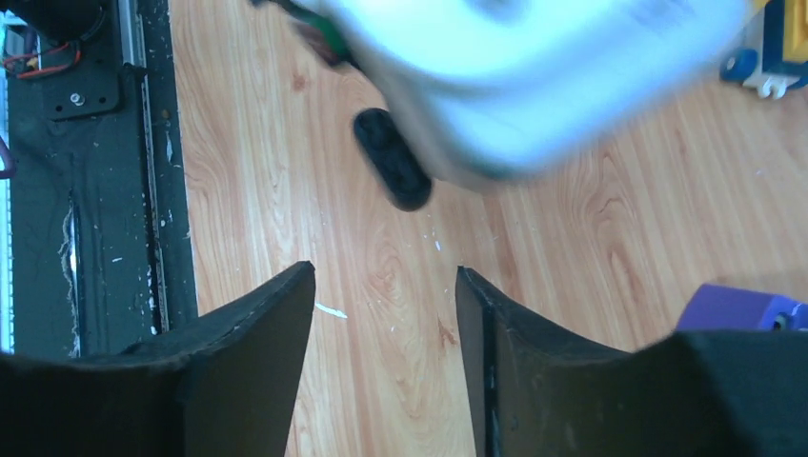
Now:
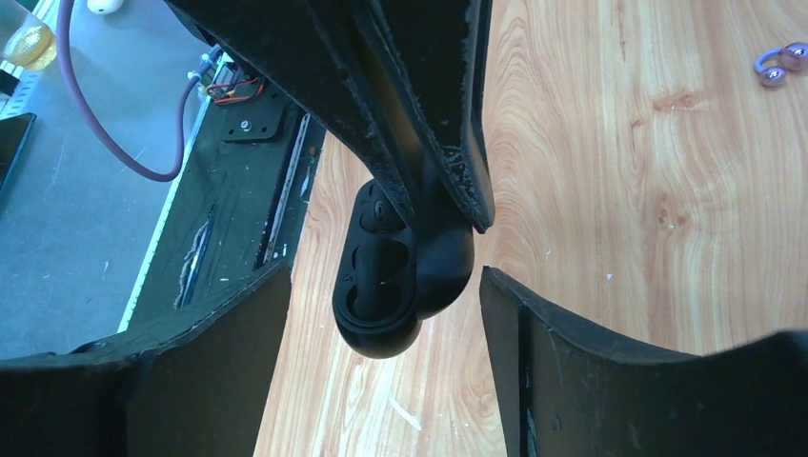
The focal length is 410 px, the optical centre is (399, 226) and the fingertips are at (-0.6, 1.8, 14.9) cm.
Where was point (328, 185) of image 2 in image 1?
[198, 144]
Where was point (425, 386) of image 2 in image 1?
[341, 285]
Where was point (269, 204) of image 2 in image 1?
[139, 176]
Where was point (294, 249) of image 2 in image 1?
[184, 212]
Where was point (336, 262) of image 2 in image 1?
[232, 213]
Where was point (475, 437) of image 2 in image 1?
[388, 307]
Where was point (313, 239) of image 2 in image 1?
[201, 198]
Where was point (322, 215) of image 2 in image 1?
[203, 174]
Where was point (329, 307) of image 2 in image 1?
[239, 252]
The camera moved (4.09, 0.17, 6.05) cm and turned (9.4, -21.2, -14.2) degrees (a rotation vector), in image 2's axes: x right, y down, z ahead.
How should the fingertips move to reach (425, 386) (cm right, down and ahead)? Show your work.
In image 1: (341, 285)
Lens distortion: small
With the camera's turn undone = (341, 285) rotated by (-9.4, 21.2, 14.2) degrees = (472, 359)
Shift in x = 472 - 425 = 47 px
Pixels from centre = 472 - 399 = 73 px
Depth = (focal length × move right - pixels from centre × move ahead) / shift = (410 × 4.09 - 73 × 6.05) / 47 = (1676.9 - 441.65) / 47 = 1235.25 / 47 = 26.3 cm
Right of the camera = (x - centre x) × depth / focal length = (425 - 399) × 26.3 / 410 = 1.7 cm
Down from the camera = (y - centre y) × depth / focal length = (386 - 226) × 26.3 / 410 = 10.3 cm
From the fingertips = (right, down, depth) - fingertips = (1.7, 10.3, 26.3) - (-0.6, 1.8, 14.9) = (2.3, 8.5, 11.4) cm
Between the fingers? no
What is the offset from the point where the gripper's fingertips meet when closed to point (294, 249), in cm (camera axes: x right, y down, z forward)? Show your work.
In image 1: (184, 212)
Lens distortion: small
With the camera's turn undone = (184, 212) rotated by (-9.4, 21.2, 14.2) degrees = (352, 248)
Shift in x = 352 - 294 = 58 px
Pixels from centre = 352 - 399 = -47 px
Depth = (focal length × move right - pixels from centre × move ahead) / shift = (410 × 4.09 - (-47) × 6.05) / 58 = (1676.9 - (-284.35)) / 58 = 1961.25 / 58 = 33.8 cm
Right of the camera = (x - centre x) × depth / focal length = (294 - 399) × 33.8 / 410 = -8.7 cm
Down from the camera = (y - centre y) × depth / focal length = (249 - 226) × 33.8 / 410 = 1.9 cm
From the fingertips = (right, down, depth) - fingertips = (-8.7, 1.9, 33.8) - (-0.6, 1.8, 14.9) = (-8.1, 0.1, 18.9) cm
Between the fingers? no
